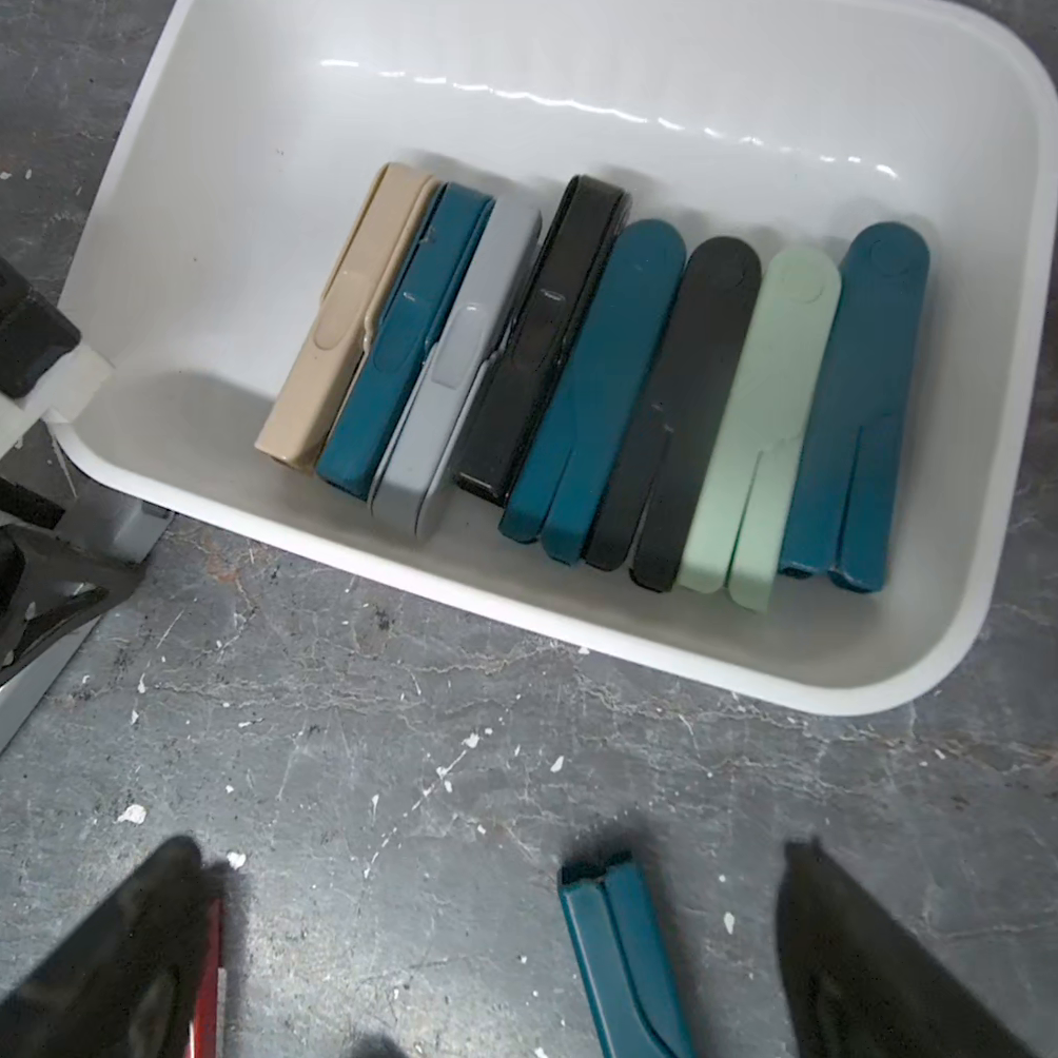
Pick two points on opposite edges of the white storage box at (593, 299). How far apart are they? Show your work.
True size ≈ 34.9 cm
Edge pixels: (94, 200), (1031, 387)
Size in pixels = √((1031 - 94)² + (387 - 200)²) = 955 px
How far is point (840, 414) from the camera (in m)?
0.28
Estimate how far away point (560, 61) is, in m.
0.32
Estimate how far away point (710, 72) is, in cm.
30.4
